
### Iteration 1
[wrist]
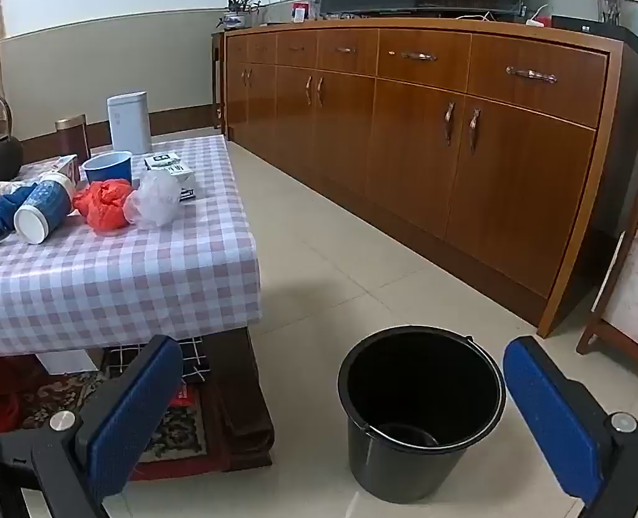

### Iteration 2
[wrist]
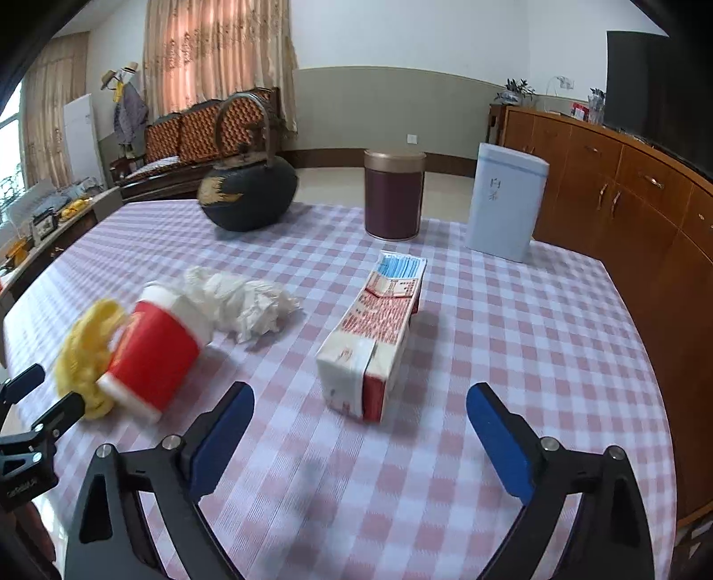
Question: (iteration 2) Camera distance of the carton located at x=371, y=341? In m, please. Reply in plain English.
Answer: The depth of the carton located at x=371, y=341 is 0.134 meters.

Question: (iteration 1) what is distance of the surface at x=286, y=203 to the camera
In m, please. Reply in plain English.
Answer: The picture puts the surface at x=286, y=203 at a depth of 1.626 meters.

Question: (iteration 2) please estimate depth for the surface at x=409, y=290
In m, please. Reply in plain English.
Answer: From where the picture was taken, the surface at x=409, y=290 is about 0.166 meters away.

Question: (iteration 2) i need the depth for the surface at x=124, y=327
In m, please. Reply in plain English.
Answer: The surface at x=124, y=327 is at a depth of 0.131 meters.

